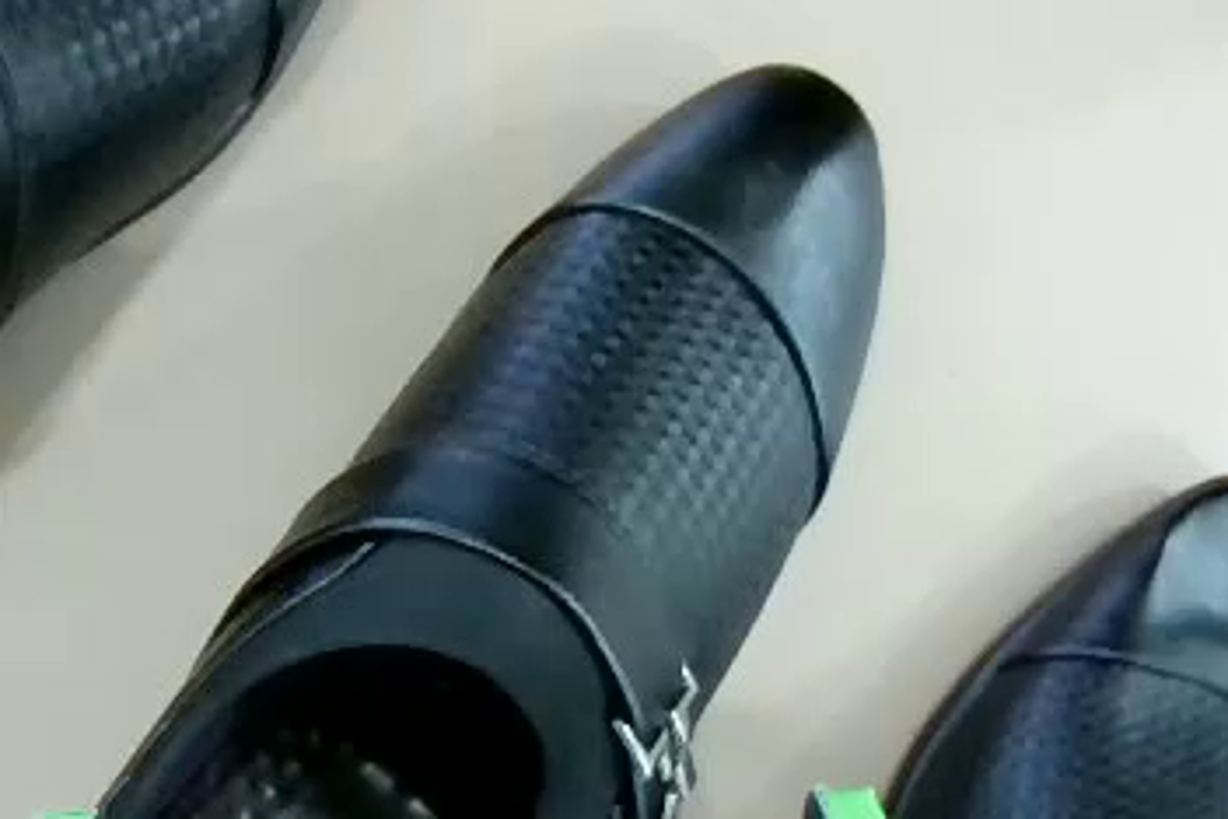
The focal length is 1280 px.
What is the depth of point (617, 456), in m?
0.202
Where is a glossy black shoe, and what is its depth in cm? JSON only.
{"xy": [418, 771], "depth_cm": 18.1}
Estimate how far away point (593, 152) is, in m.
0.285
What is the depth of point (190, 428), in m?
0.261
